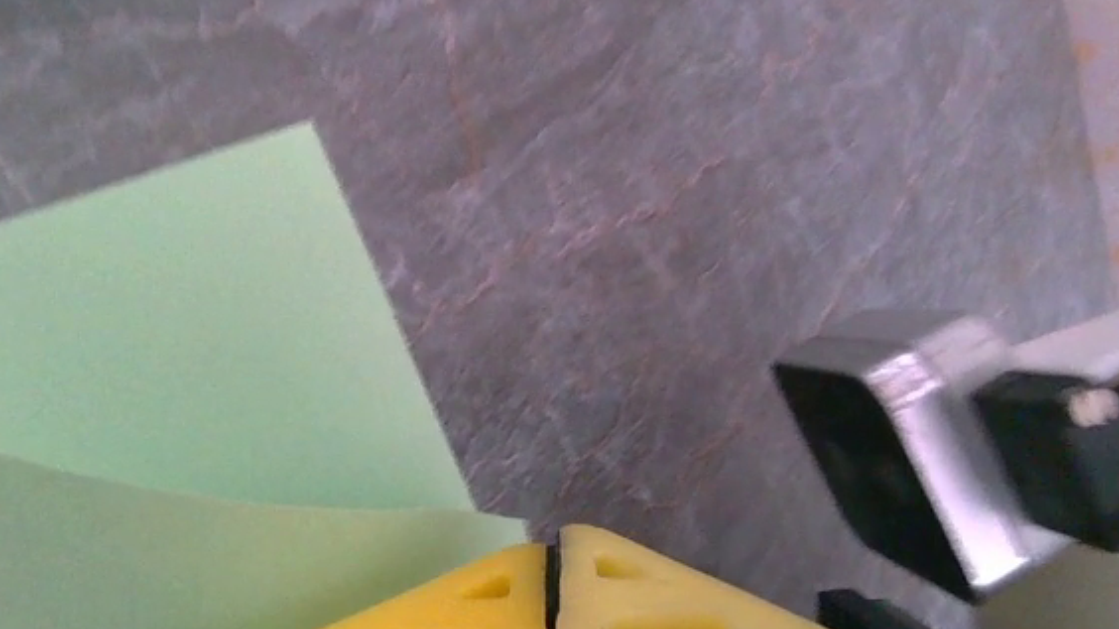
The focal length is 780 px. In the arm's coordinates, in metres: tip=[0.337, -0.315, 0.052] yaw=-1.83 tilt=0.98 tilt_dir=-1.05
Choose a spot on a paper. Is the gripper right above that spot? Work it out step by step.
Paper: pixel (179, 401)
Going straight down, the gripper lands at: (398, 542)
Offset right in the image ≈ -0.033 m
Offset up in the image ≈ 0.021 m
Image right, in the arm's axes = (cos(yaw), sin(yaw)) = (cos(-1.83), sin(-1.83)) = (-0.256, -0.967)
Image up, in the arm's axes = (-sin(yaw), cos(yaw)) = (0.967, -0.256)
Move = offset right * image right + offset up * image up = -0.033 * (-0.256, -0.967) + 0.021 * (0.967, -0.256) = (0.029, 0.027) m
Target = tip + move = (0.337, -0.315) + (0.029, 0.027) = (0.366, -0.288) m
Distance to move = sqrt(0.029^2 + 0.027^2) = 0.040 m
Lined up (within 0.02 m)? 0.040 >= 0.02, so no
